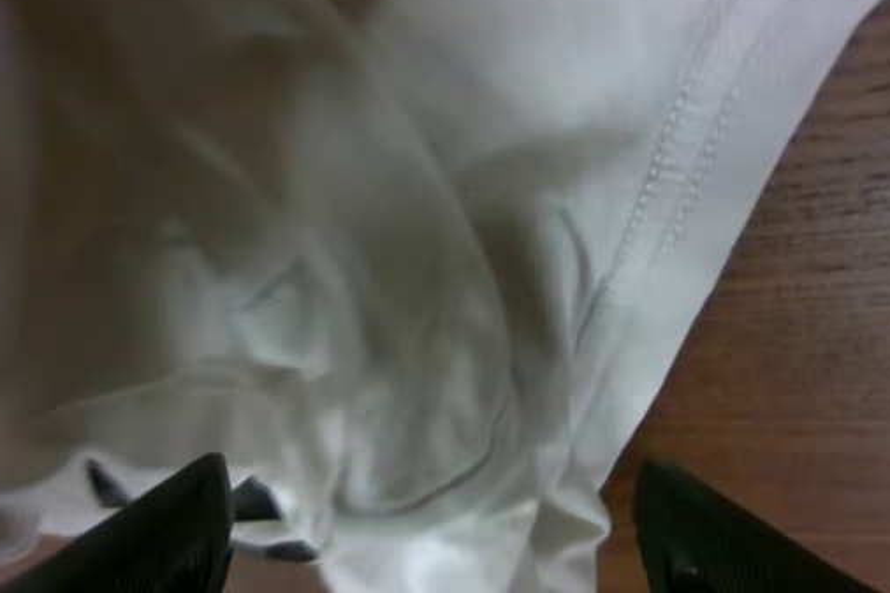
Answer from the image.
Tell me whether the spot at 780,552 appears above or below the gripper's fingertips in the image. below
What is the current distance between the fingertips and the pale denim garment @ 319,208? 2.1 in
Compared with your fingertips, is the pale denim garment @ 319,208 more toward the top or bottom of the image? top
